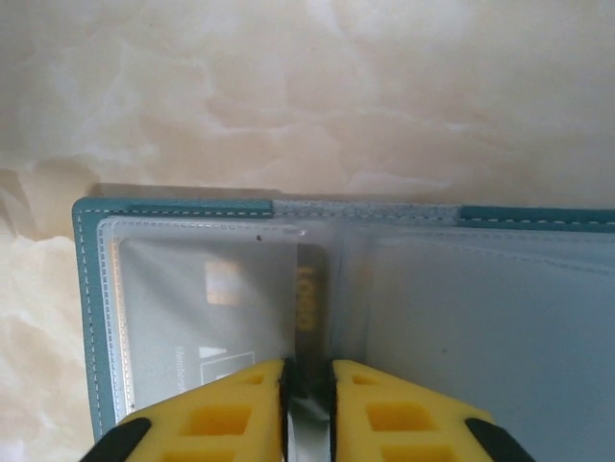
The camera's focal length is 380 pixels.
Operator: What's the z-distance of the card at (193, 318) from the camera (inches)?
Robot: It's roughly 3.9 in from the lens.
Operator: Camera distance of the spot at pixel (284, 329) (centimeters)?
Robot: 9.3 cm or so.
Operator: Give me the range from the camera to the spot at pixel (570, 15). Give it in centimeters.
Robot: Estimated at 7.1 cm.
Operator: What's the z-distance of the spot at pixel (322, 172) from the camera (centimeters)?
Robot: Depth: 8.9 cm.
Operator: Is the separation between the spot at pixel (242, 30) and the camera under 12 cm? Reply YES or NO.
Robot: YES
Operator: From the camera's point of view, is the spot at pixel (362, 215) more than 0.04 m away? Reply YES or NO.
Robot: YES
